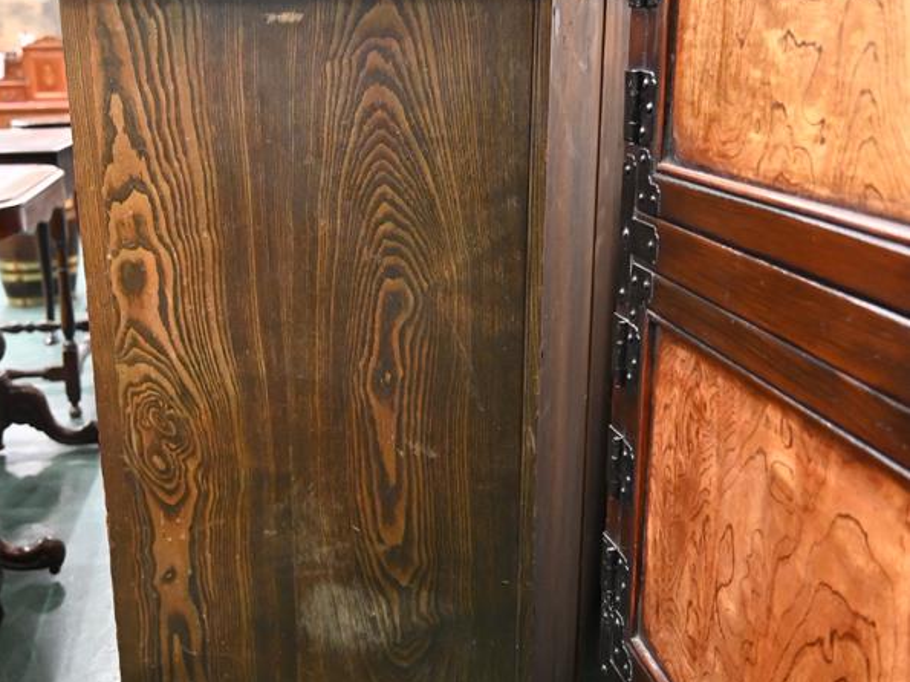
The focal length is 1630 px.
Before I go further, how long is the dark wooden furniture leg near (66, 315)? about 51cm
